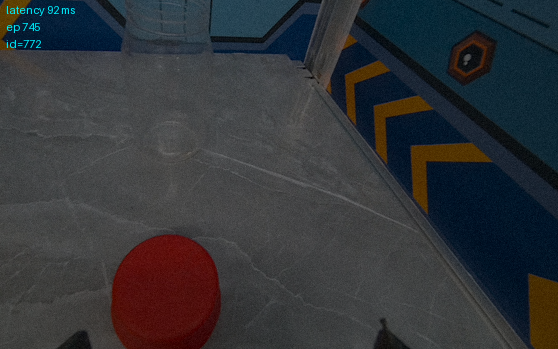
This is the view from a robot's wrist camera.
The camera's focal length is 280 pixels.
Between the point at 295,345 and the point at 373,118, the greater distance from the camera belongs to the point at 373,118.
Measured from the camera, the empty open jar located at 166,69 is 0.208 meters away.
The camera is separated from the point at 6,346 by 0.139 meters.
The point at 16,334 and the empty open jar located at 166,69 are 0.191 meters apart.
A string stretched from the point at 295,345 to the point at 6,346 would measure 0.178 meters.
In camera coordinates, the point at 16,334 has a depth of 0.144 meters.
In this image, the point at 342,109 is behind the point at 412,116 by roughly 0.116 meters.
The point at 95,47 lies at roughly 0.375 meters from the camera.
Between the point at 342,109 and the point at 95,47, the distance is 0.396 meters.
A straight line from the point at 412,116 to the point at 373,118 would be 0.064 meters long.
